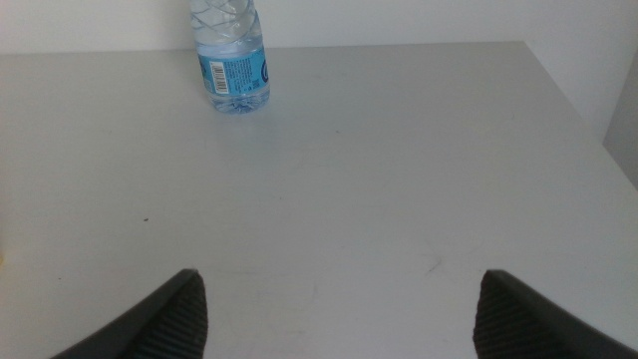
Measured left/right from the fingertips, the bottle at x=224, y=19 sits 9.4 cm to the left.
The bottle at x=224, y=19 lies ahead of the gripper tips, along the gripper axis, by 33.6 cm.
